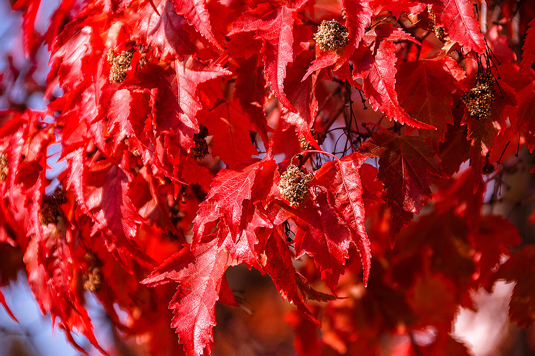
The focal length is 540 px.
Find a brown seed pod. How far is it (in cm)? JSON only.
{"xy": [480, 96], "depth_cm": 25.5}
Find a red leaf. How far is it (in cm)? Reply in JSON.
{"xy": [347, 200], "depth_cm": 23.4}
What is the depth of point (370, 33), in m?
0.24
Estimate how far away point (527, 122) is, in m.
0.26
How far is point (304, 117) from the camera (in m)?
0.25
